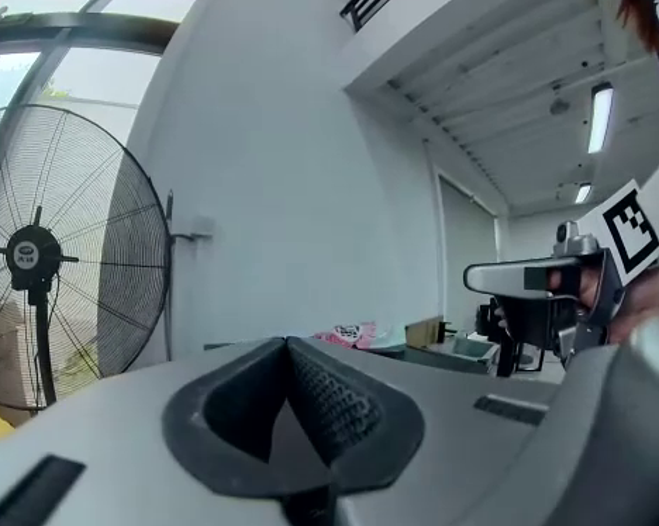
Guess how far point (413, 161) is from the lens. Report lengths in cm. 202.2 cm
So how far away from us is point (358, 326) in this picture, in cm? 72.1 cm
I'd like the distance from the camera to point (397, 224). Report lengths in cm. 172.6 cm
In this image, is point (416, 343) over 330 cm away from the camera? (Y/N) N
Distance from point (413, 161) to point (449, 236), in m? 1.229 m
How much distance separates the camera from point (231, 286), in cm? 84.5 cm
